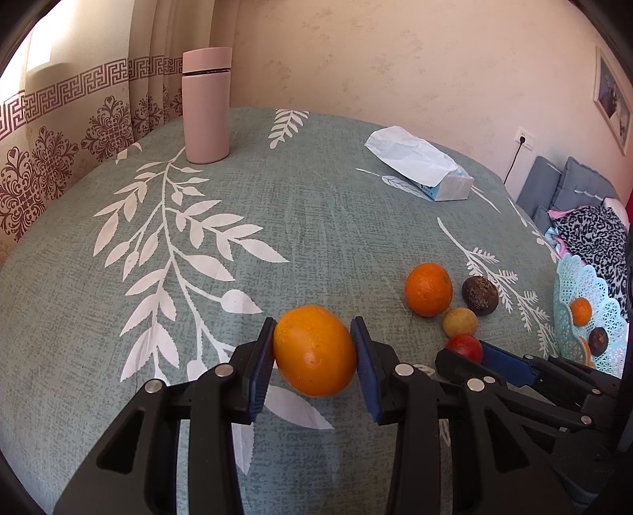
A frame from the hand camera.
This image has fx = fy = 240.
what is distance of the yellow-orange fruit at (315, 351) to the camera
(Unit: cm) Tell me briefly. Roughly 9.3 cm.
What's the camera's distance to the surface at (126, 144)? (Unit: cm) Tell me briefly. 32.9 cm from the camera.
I'm trying to figure out if the surface at (416, 153) or the surface at (500, 257) is closer to the camera. Which? Answer in a sentence. The closer one is the surface at (500, 257).
is the surface at (281, 383) further away than 6 cm from cam Yes
Need depth of the surface at (321, 337) from the camera. (Unit: cm) Answer in a sentence. Its depth is about 9.6 cm.
